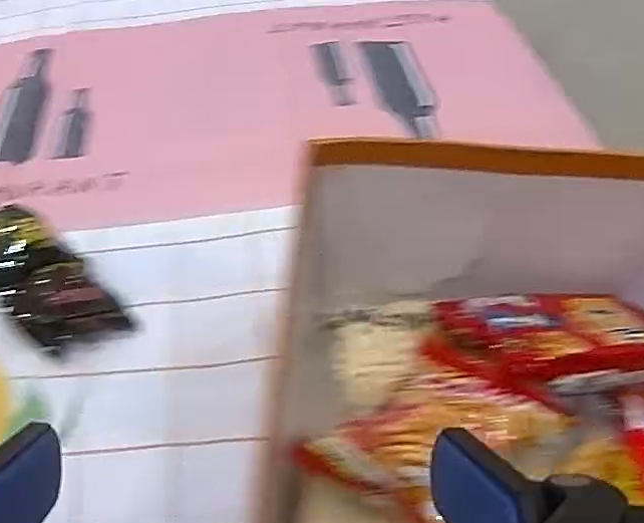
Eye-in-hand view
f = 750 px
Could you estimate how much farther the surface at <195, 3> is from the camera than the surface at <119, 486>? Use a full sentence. The extra depth of the surface at <195, 3> over the surface at <119, 486> is 362 millimetres.
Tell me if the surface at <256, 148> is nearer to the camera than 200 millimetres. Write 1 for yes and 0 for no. 0
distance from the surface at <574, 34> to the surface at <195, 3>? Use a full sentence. The estimated distance from the surface at <195, 3> to the surface at <574, 34> is 365 millimetres.
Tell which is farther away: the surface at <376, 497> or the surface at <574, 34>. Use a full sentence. Between the surface at <376, 497> and the surface at <574, 34>, the object deeper in the scene is the surface at <574, 34>.
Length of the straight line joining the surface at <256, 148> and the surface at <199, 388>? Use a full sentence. From the surface at <256, 148> to the surface at <199, 388> it is 205 millimetres.
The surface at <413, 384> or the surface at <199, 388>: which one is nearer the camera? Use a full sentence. In the depth comparison of the surface at <413, 384> and the surface at <199, 388>, the closer one is the surface at <413, 384>.
